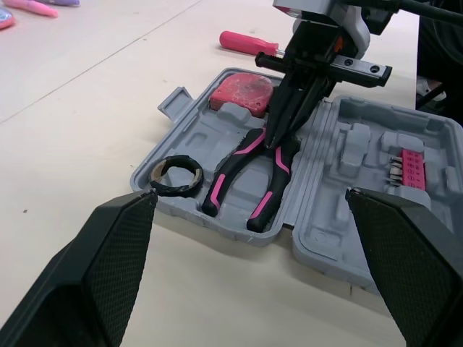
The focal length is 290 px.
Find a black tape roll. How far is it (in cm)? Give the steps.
Pixel: (184, 162)
Opposite edges: (150, 176), (202, 176)
Apparent span = 202 - 150 = 52 px
Real span: about 4.2 cm
Depth = focal length * real span / apparent span = 290 * 4.2 / 52 = 23.4 cm
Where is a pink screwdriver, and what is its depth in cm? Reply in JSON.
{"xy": [234, 41], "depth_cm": 39.5}
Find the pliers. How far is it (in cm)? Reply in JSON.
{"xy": [251, 147], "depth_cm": 24.3}
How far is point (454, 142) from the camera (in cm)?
25.4
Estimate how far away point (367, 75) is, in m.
0.20
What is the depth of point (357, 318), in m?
0.17
